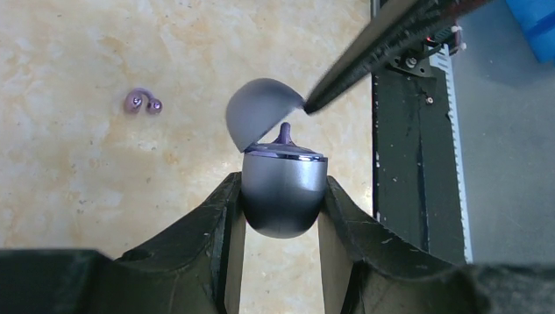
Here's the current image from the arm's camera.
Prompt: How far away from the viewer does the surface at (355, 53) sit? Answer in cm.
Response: About 12.8 centimeters from the camera.

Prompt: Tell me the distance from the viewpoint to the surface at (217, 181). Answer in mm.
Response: Looks like 332 millimeters.

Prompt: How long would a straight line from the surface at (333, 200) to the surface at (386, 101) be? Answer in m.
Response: About 0.356 meters, straight-line.

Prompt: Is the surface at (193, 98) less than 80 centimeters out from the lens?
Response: yep

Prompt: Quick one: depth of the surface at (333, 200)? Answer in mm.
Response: About 113 millimeters.

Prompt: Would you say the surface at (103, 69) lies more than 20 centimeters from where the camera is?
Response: yep

